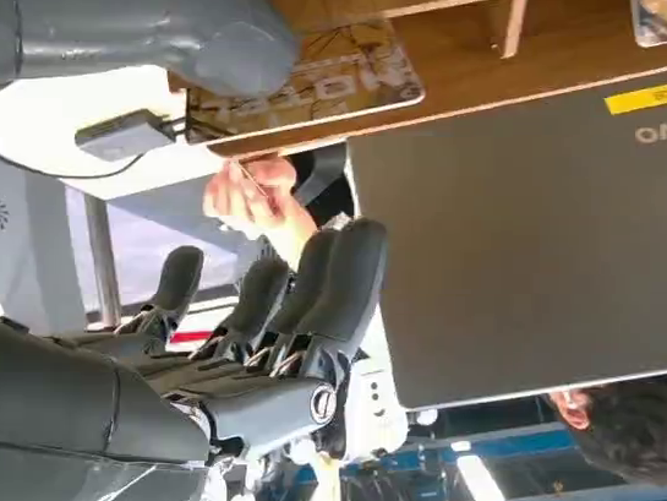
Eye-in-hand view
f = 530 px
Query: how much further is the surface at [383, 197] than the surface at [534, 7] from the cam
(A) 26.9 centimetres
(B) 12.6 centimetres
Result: B
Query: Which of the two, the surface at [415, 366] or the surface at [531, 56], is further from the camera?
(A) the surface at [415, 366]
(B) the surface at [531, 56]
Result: A
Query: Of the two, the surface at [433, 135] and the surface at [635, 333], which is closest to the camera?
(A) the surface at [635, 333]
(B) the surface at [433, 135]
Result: A
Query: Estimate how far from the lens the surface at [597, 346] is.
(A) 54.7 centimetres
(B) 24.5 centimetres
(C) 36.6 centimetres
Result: B
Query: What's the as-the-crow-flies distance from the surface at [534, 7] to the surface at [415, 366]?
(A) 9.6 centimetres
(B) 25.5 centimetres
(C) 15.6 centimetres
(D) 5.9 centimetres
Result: C
